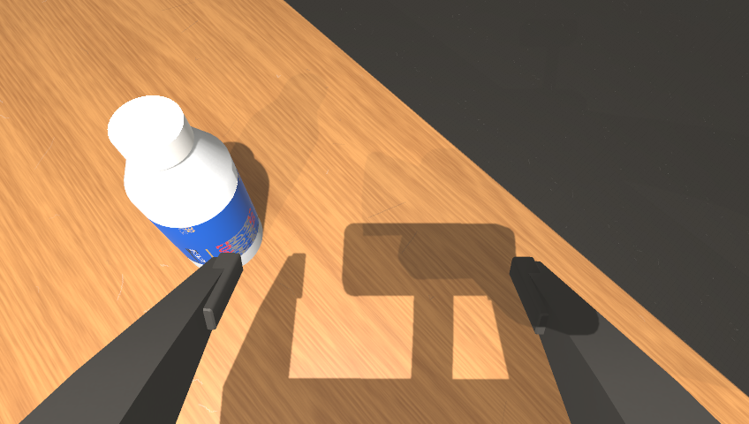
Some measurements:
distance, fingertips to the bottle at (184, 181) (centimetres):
10.1
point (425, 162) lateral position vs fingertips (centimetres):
right by 3.6
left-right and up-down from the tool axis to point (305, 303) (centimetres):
left by 4.5; down by 9.4
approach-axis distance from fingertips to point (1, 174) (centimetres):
14.9
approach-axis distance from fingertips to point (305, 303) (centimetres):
8.6
